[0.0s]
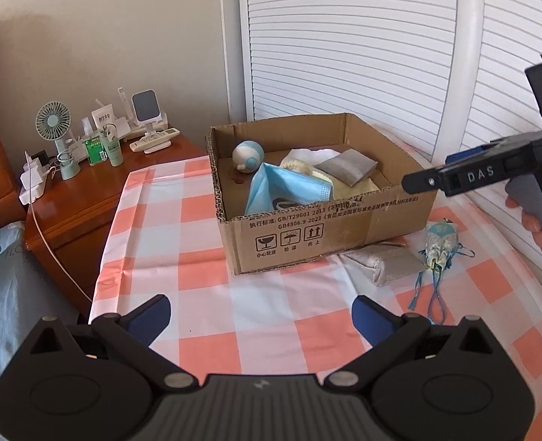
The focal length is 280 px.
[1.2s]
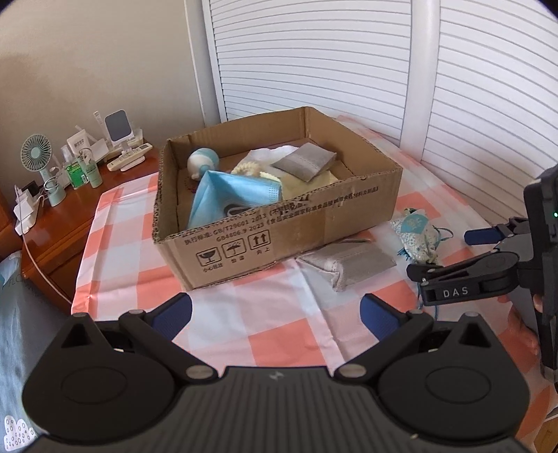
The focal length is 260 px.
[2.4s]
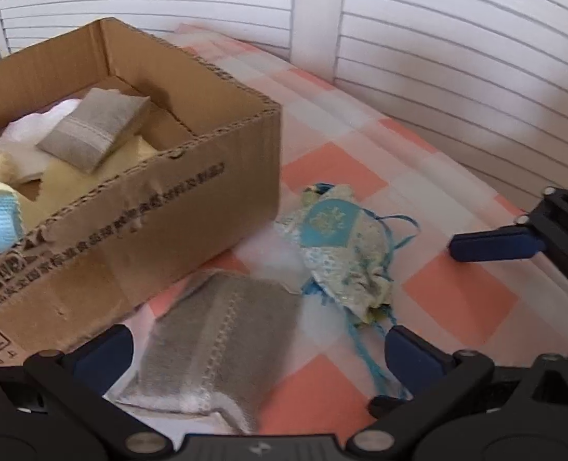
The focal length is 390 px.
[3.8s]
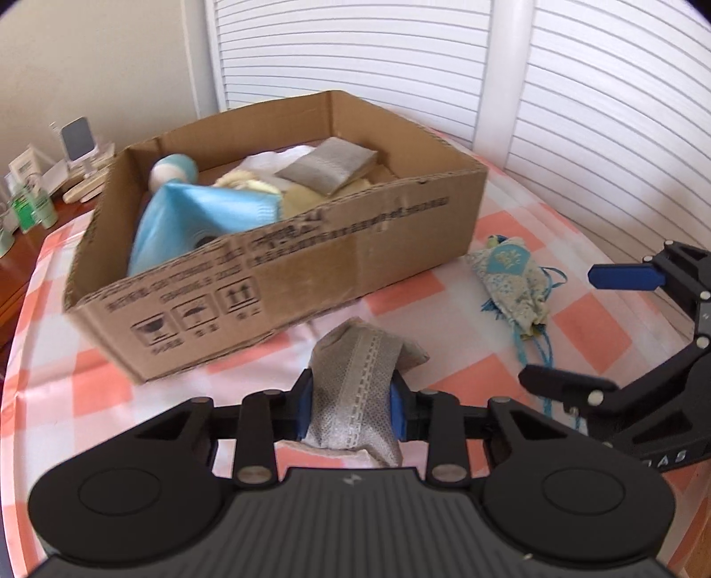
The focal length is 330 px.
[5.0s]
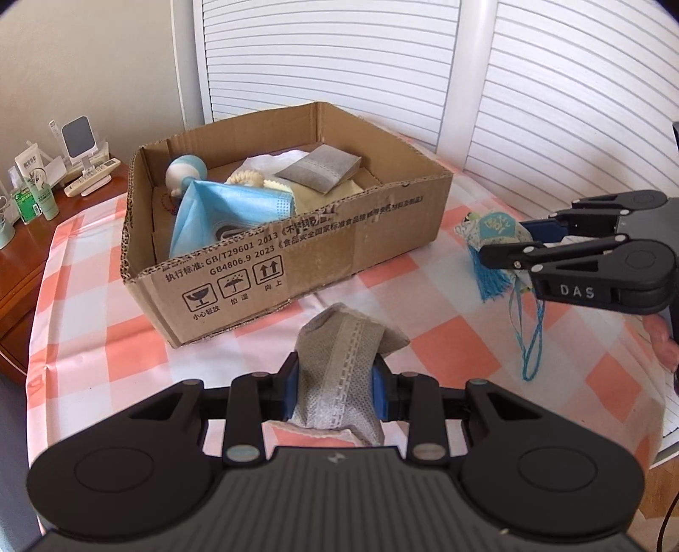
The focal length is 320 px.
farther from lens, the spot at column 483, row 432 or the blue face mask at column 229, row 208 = The blue face mask at column 229, row 208
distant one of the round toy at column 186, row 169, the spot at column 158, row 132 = The spot at column 158, row 132
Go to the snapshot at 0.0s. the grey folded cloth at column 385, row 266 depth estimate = 25.8 centimetres
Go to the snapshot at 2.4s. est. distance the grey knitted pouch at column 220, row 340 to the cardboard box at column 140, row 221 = 5.9 centimetres
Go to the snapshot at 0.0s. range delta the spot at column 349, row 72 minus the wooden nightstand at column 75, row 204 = 9.5 centimetres
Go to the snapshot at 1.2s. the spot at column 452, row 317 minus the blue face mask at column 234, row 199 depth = -9.2 centimetres
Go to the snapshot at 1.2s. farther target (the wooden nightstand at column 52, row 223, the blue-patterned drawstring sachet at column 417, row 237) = The wooden nightstand
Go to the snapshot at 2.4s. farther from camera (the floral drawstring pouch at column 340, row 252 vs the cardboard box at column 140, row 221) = The floral drawstring pouch
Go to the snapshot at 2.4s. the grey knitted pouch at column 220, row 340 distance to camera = 15.4 centimetres
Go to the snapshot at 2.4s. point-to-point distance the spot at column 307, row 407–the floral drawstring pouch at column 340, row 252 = 7.2 centimetres
